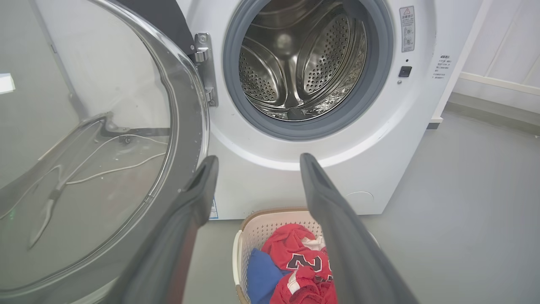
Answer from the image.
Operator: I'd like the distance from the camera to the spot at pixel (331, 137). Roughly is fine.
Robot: 516 millimeters
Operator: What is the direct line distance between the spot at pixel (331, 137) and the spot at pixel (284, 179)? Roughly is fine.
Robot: 167 millimeters
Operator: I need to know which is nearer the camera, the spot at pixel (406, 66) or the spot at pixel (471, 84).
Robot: The spot at pixel (406, 66)
